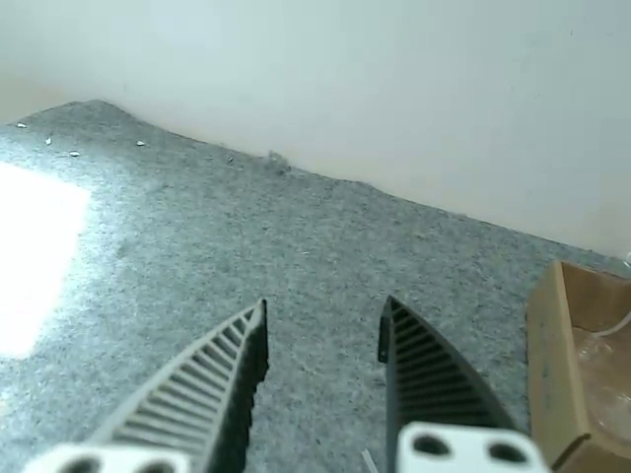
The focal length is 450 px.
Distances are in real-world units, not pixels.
Q: distance pixel (84, 71) and pixel (49, 166)
A: 7.0 inches
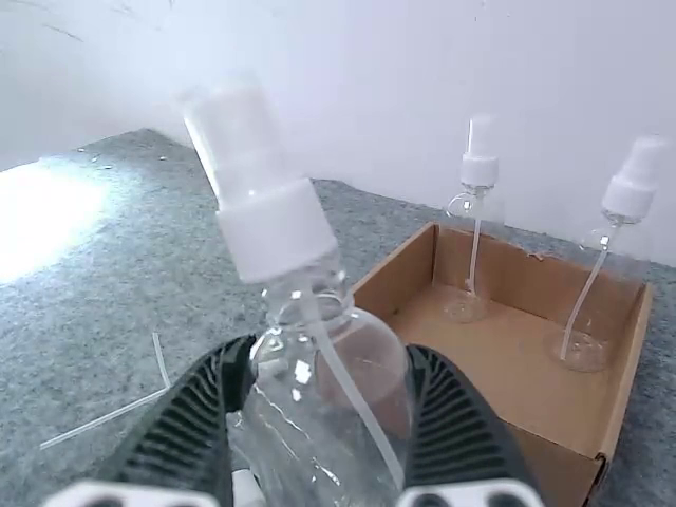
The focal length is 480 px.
Q: distance pixel (608, 329) and pixel (644, 91)
A: 7.6 inches
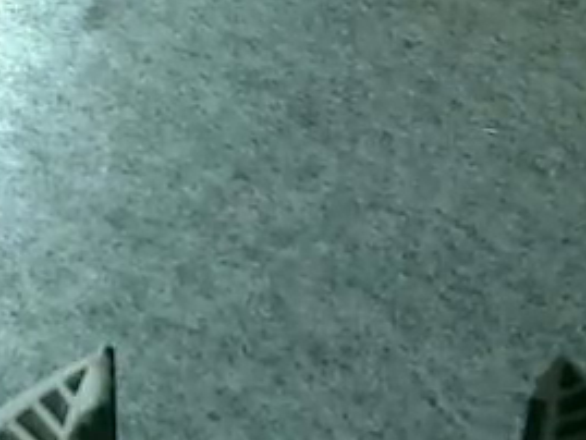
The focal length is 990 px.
Q: distance pixel (334, 9) and pixel (491, 343)
A: 3.9 inches
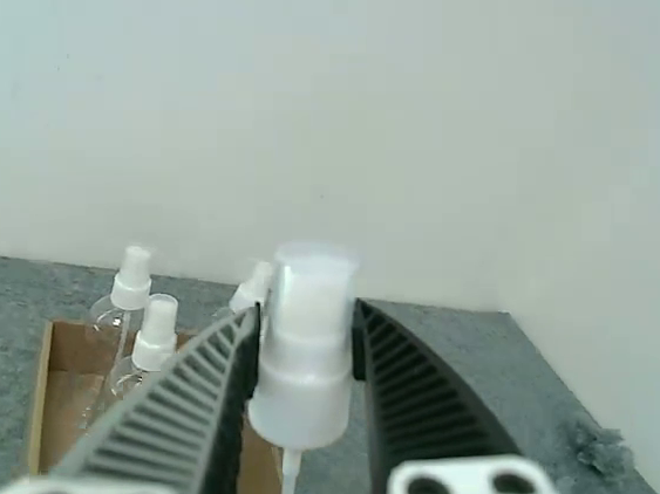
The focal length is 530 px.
Q: distance pixel (457, 208) and pixel (443, 26)
A: 10.1 inches
